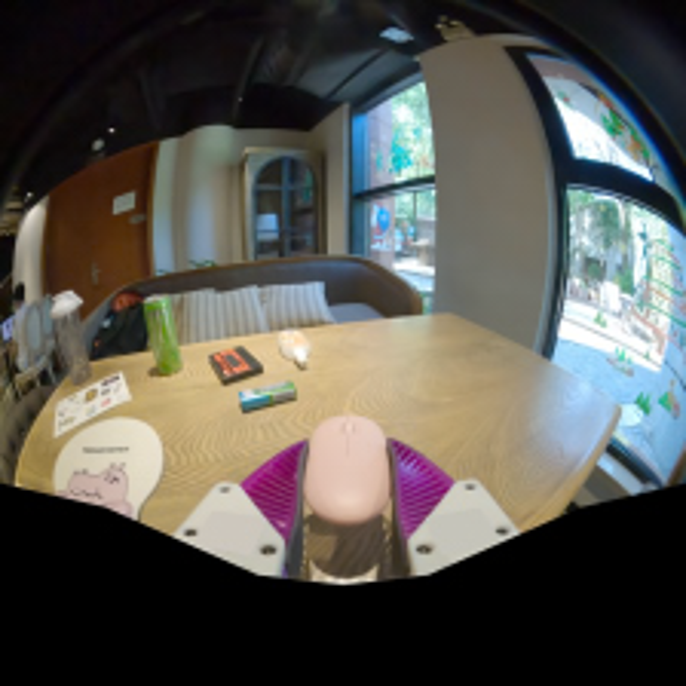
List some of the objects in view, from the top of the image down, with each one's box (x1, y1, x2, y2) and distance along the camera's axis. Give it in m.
- glass door cabinet: [242, 150, 325, 260]; 2.315 m
- brown leather sofa: [83, 254, 423, 349]; 1.541 m
- striped cushion: [260, 282, 337, 331]; 1.278 m
- striped cushion: [172, 288, 270, 346]; 1.142 m
- green bottle: [144, 297, 184, 377]; 0.397 m
- blue green box: [239, 380, 297, 410]; 0.363 m

